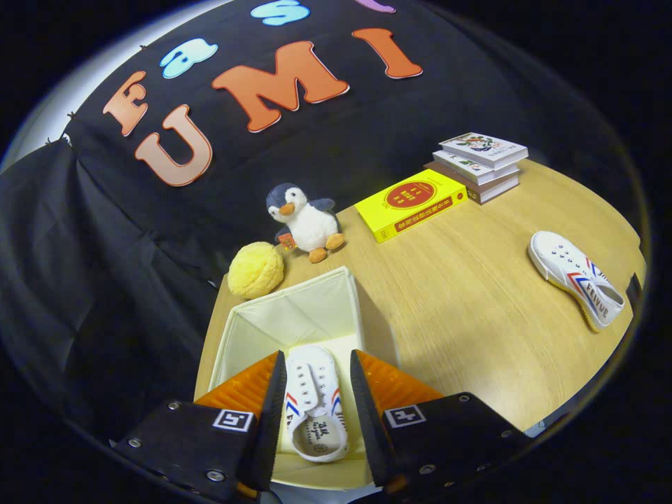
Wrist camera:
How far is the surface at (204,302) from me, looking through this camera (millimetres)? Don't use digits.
Nine hundred thirty-nine millimetres
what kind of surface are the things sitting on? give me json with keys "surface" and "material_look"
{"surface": "table", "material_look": "light wood"}
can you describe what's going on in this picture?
a gripper with orange fingers is reaching over an open cream-coloured bin with a white shoe in it. around it are a plush penguin, a fluffy yellow ball, a yellow box-like item, a stack of books and another white shoe. big colourful letters hang on a black cloth behind everything.
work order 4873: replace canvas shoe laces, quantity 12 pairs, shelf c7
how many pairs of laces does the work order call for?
the work order calls for 12 pairs of laces.
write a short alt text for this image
a fisheye view of a gripper over a bin holding a white shoe, with a plush penguin and other items nearby.
